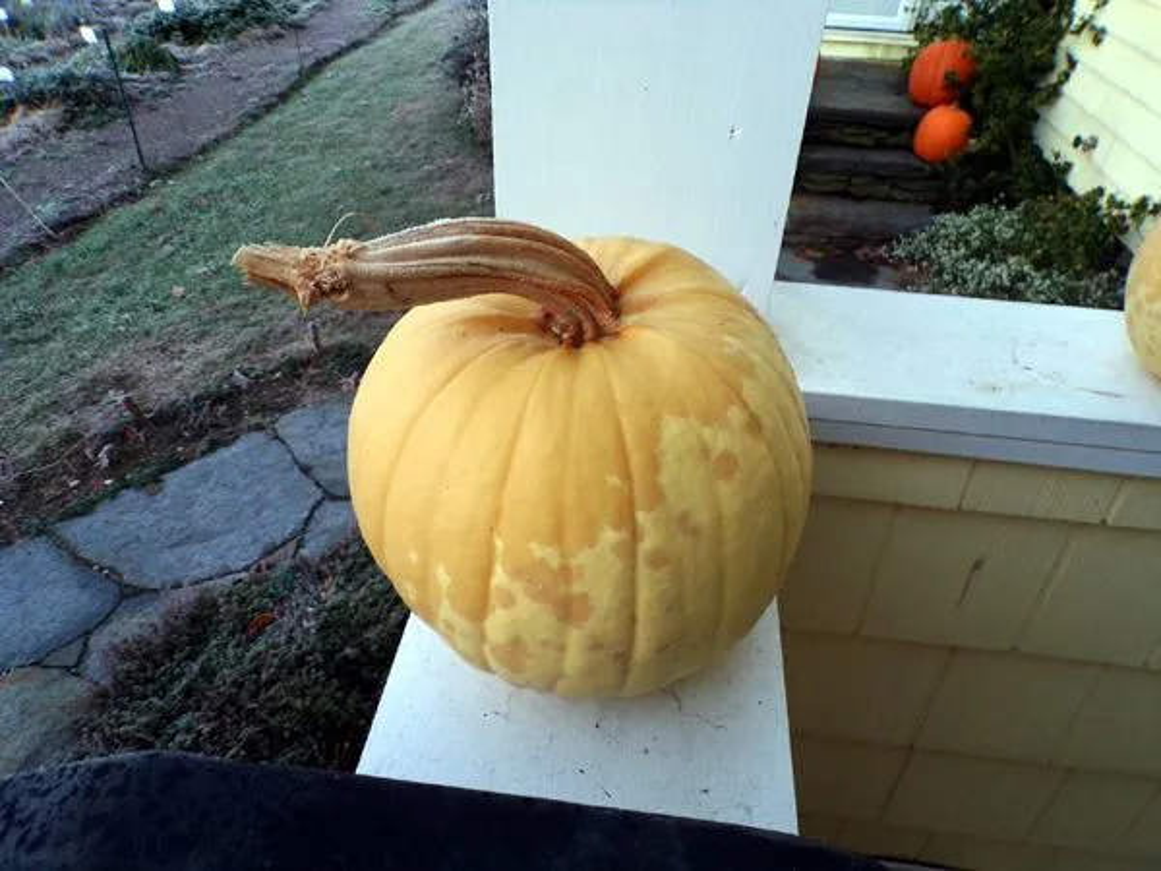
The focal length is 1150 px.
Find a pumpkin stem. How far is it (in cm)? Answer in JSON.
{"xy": [446, 273], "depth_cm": 48.9}
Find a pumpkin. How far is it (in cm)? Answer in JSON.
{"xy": [564, 448], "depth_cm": 51.3}
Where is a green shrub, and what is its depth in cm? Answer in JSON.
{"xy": [260, 668], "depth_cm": 114.9}
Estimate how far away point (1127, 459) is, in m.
0.73
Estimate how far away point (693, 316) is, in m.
0.56
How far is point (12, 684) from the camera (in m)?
1.14
